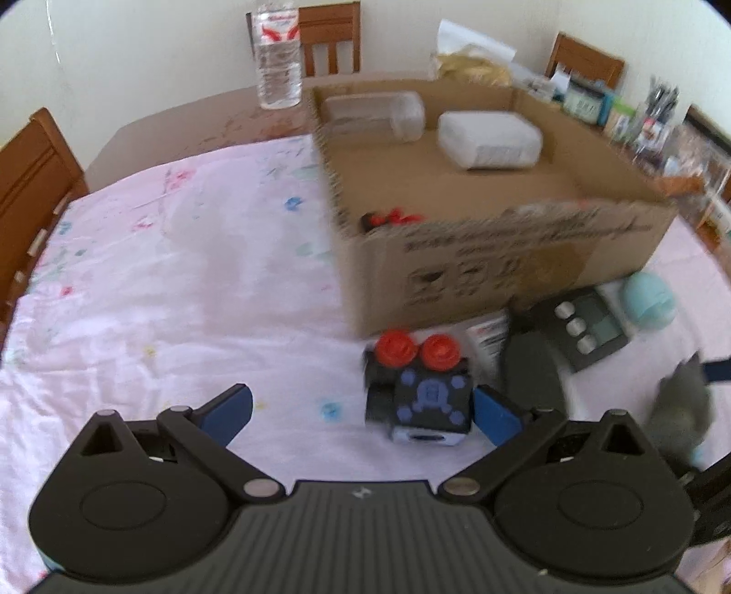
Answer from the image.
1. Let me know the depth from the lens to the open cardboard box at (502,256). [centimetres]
I'd estimate 15.9 centimetres.
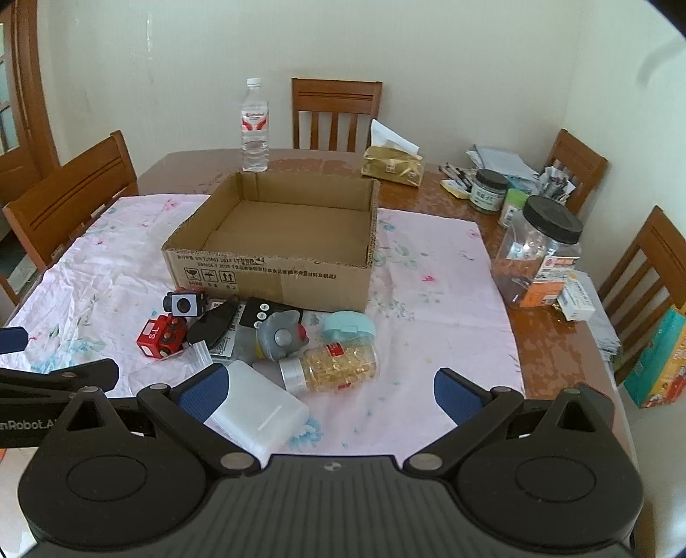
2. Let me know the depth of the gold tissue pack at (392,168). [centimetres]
I'd estimate 64.8 centimetres.
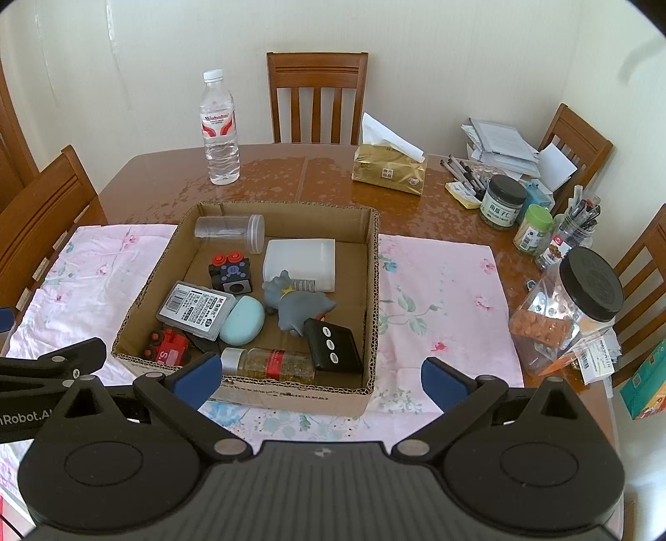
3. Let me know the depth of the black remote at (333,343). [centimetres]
I'd estimate 29.3 centimetres.
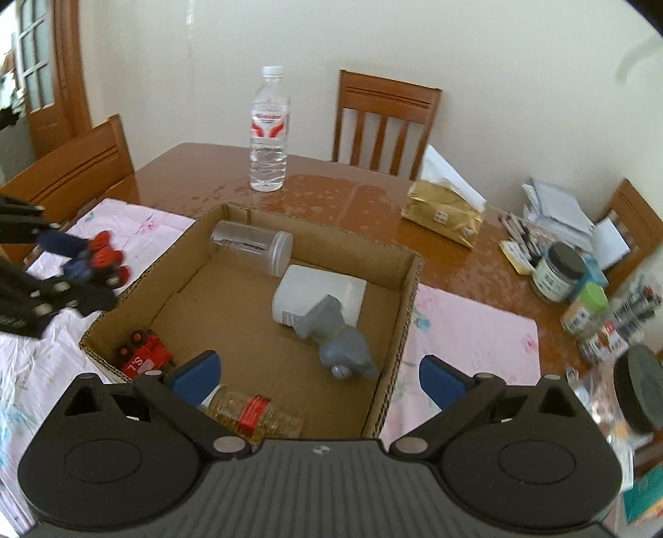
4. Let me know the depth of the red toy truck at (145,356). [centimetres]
I'd estimate 24.8 centimetres.
